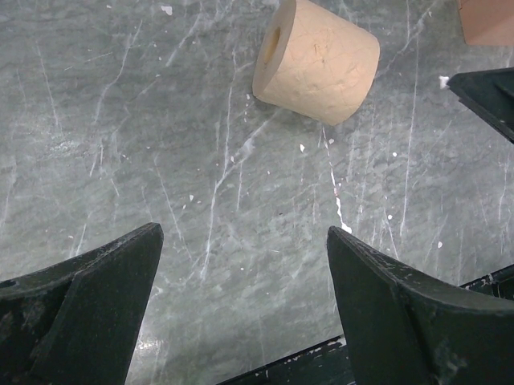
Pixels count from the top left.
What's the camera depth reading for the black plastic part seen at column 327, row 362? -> The camera is 15.6 inches from the black plastic part seen at column 327, row 362.
